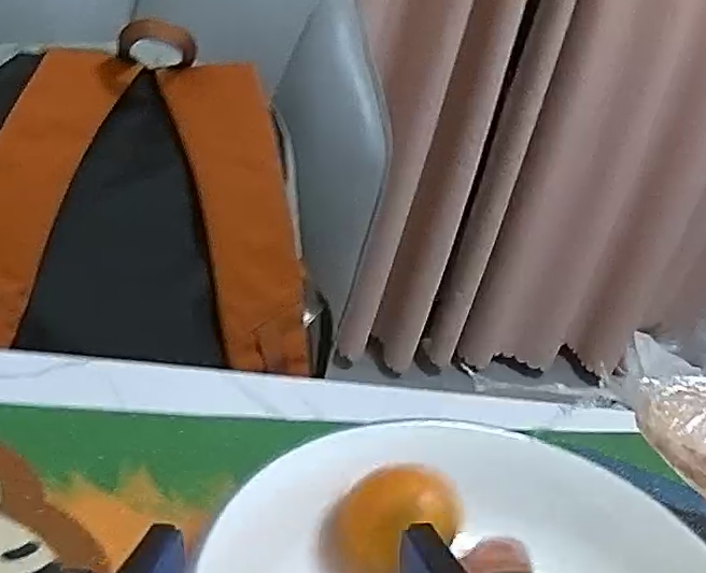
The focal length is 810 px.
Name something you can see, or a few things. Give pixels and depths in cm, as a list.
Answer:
- white plate (572, 485): 29.5 cm

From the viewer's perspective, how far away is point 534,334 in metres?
1.815

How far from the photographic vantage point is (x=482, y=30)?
1.392 m

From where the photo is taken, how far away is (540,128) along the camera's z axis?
1.528 metres

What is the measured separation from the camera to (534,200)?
1.590 meters

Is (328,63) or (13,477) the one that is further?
(328,63)

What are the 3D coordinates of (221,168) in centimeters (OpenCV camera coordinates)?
(-9.4, -8.6, 56.9)

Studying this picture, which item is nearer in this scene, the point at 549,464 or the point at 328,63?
the point at 549,464

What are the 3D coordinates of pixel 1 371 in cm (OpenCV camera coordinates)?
(-15.0, 3.5, 31.9)

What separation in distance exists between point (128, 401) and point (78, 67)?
0.356 m

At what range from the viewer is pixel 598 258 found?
68.31 inches

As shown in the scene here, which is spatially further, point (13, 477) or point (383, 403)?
point (383, 403)

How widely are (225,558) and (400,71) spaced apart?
1.299m

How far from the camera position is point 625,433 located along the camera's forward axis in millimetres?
406

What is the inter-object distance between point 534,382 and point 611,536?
1.602 metres

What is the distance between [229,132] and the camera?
58.1 centimetres

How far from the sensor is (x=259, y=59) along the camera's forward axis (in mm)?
655

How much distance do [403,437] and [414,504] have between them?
0.116 ft
